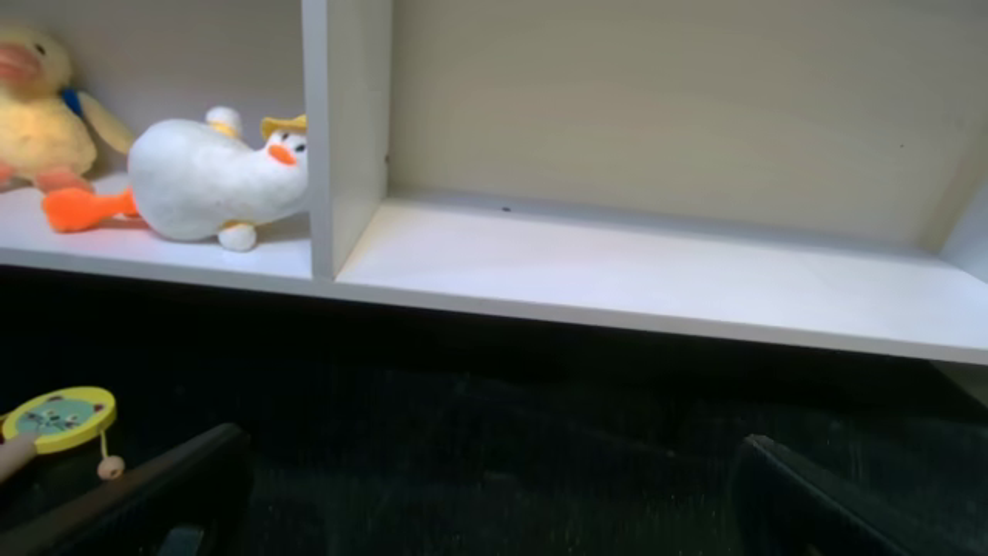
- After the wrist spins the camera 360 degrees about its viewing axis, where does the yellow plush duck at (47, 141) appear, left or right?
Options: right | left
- left
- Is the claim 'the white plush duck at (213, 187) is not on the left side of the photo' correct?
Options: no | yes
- no
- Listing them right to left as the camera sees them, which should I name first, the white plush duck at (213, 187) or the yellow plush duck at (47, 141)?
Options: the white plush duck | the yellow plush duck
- the white plush duck
